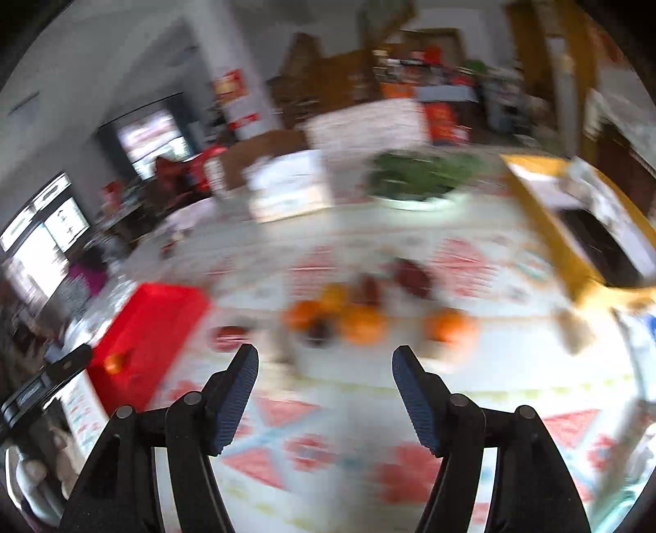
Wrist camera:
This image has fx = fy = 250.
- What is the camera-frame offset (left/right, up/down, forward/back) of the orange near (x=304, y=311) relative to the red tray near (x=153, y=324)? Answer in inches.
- 10.5 inches to the right, 1.7 inches up, 4.5 inches back
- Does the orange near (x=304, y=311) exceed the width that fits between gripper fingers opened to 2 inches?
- no
